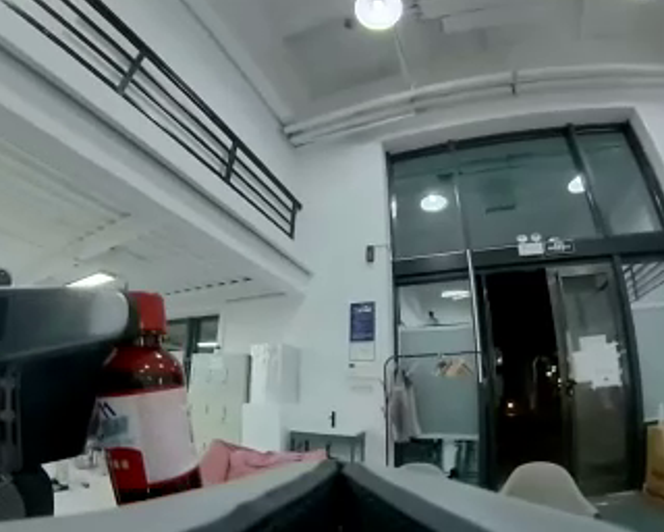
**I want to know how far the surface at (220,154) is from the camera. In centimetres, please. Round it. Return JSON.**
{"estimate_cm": 335}

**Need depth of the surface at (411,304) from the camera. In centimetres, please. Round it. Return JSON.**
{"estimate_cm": 387}

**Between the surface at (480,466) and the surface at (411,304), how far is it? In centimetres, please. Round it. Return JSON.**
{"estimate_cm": 210}

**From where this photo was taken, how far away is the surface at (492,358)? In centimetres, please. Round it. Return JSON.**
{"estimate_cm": 325}

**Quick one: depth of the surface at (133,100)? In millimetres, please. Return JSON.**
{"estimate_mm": 2326}

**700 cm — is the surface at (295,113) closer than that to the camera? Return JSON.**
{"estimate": true}

